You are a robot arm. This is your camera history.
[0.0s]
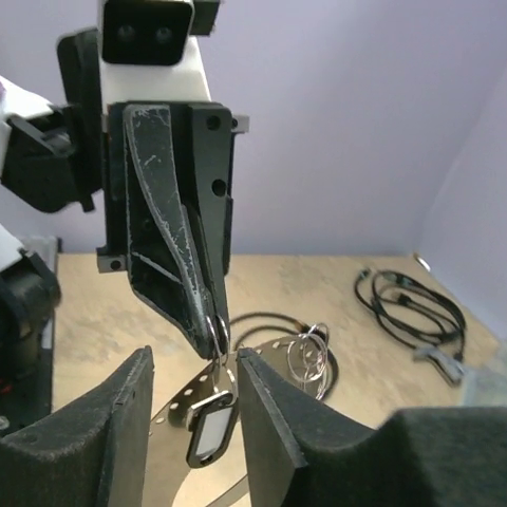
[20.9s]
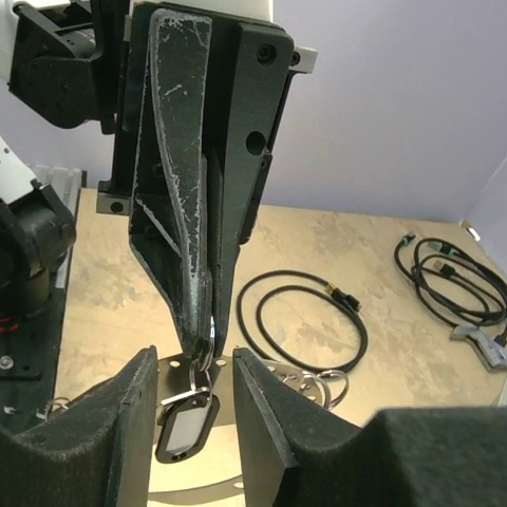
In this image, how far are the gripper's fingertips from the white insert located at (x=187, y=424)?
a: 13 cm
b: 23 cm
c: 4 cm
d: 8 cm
c
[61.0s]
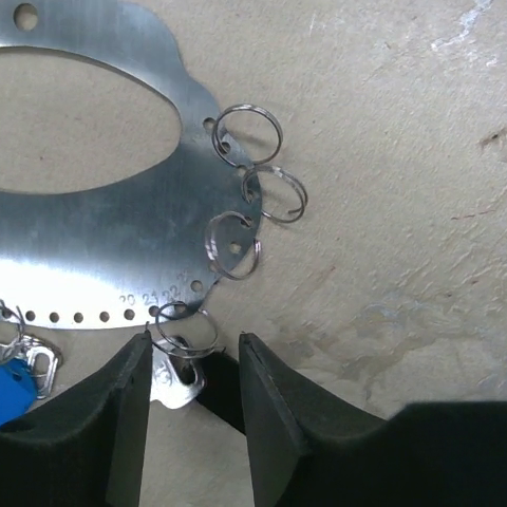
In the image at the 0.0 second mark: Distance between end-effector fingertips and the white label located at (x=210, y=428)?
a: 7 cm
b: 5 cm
a
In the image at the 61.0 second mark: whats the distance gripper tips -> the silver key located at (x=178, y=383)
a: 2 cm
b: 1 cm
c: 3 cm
c
